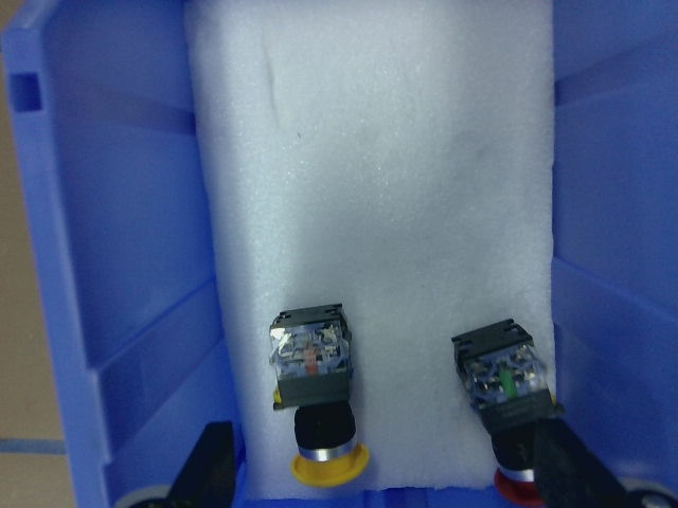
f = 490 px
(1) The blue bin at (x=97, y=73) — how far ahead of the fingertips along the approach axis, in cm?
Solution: 1.8 centimeters along the approach axis.
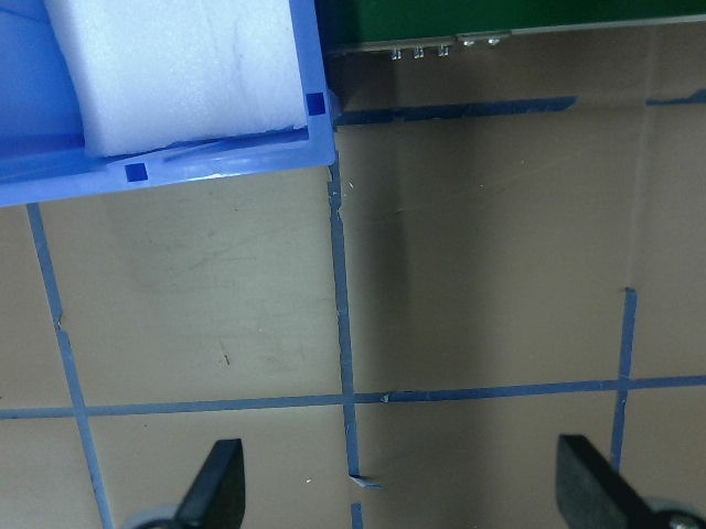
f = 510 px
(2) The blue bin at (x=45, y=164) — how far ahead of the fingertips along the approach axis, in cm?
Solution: 17.3 centimeters along the approach axis.
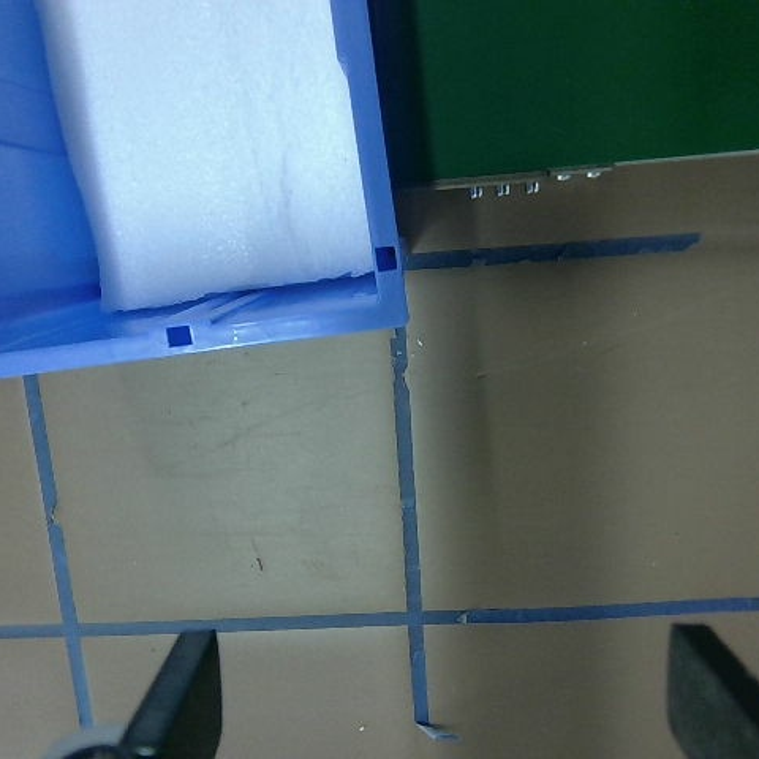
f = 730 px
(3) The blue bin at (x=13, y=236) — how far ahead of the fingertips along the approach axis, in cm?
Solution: 21.3 centimeters along the approach axis.
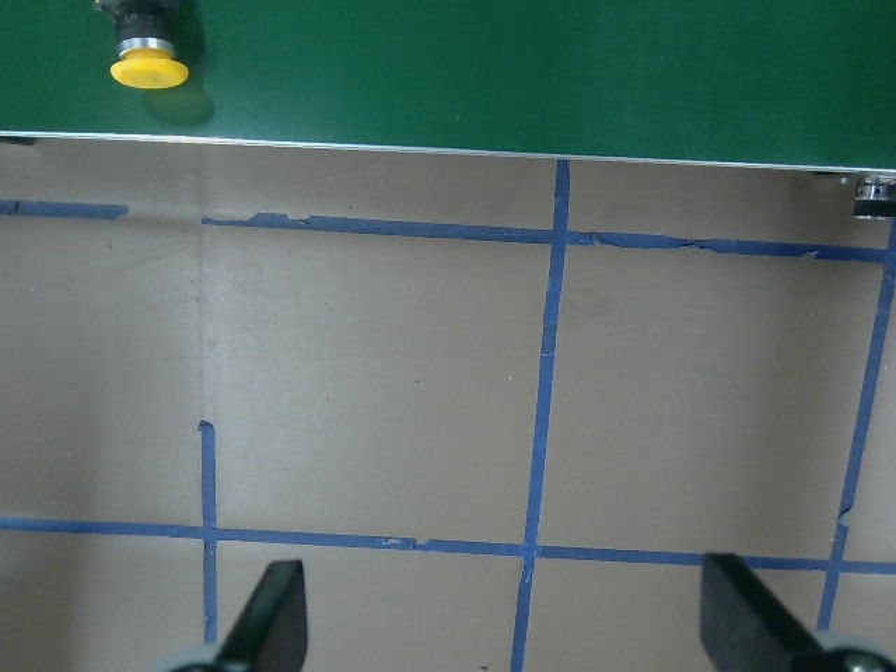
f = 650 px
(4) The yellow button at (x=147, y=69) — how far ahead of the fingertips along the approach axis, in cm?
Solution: 20.4 centimeters along the approach axis.
